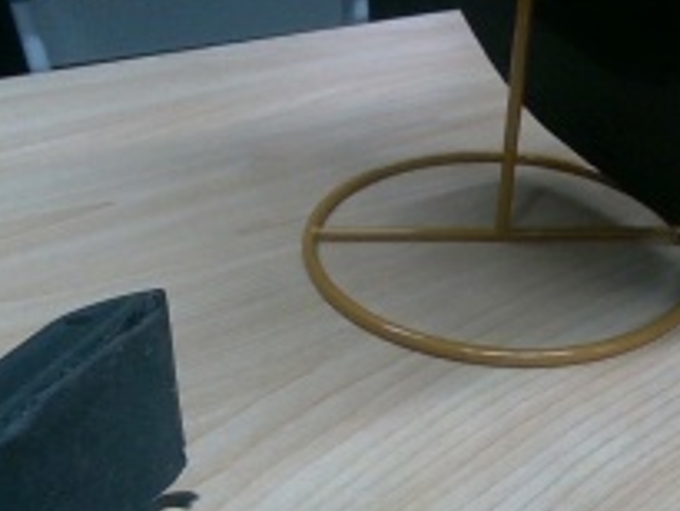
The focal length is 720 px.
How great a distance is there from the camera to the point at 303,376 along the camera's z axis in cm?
22.8

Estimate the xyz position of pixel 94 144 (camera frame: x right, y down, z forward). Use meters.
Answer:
(-0.121, -0.055, 0.390)

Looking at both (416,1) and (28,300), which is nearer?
(28,300)

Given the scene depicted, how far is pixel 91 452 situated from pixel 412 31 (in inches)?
20.76

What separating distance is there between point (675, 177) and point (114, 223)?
223 mm

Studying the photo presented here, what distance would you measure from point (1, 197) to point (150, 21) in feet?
4.995

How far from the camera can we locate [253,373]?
231mm

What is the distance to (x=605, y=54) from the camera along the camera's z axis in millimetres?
224

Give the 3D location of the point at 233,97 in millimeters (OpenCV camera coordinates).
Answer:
(-60, -92, 445)

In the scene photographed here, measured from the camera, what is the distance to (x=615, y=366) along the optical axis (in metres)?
0.220

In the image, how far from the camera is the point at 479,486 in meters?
0.185

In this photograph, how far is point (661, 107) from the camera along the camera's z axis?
0.207 meters

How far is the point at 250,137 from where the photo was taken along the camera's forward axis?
392mm

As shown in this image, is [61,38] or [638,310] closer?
[638,310]

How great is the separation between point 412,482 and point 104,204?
0.207m

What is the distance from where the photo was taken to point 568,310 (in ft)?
0.807

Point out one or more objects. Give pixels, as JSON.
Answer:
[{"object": "gold wire stand", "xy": [505, 253]}]

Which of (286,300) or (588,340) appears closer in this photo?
(588,340)
